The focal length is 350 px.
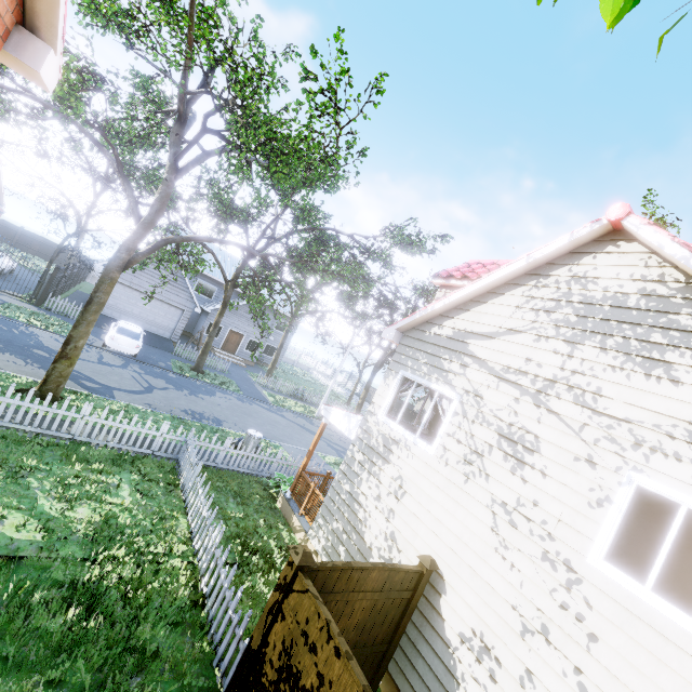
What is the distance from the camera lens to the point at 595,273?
6.19 m

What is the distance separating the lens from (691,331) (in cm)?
489

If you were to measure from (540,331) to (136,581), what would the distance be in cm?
865

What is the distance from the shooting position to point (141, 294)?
79.3ft

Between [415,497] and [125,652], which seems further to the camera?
[415,497]

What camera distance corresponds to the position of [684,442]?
452 cm

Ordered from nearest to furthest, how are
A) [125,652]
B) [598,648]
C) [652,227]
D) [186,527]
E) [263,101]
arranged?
[598,648]
[125,652]
[652,227]
[186,527]
[263,101]

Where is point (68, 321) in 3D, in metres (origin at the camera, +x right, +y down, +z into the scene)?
(-16.08, -1.41, 20.06)

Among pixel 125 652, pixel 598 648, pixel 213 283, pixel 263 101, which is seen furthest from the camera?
pixel 213 283

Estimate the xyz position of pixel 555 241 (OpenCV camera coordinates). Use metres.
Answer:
(4.10, -2.05, 6.79)

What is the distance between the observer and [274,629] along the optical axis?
179 inches

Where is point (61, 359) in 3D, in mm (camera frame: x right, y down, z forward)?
(-8717, 414, 10586)

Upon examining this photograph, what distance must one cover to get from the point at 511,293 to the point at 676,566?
5.70 meters

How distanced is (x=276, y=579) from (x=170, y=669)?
2921 millimetres

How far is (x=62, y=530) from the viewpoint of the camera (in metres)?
6.38

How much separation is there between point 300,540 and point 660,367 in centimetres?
888

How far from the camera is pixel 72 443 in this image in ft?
29.2

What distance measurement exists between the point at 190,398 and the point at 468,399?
48.3 feet

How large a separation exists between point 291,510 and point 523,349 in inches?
309

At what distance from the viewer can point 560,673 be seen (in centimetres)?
458

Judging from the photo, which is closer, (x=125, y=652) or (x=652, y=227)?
(x=125, y=652)

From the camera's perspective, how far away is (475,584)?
5758mm

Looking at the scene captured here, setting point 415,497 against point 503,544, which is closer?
point 503,544
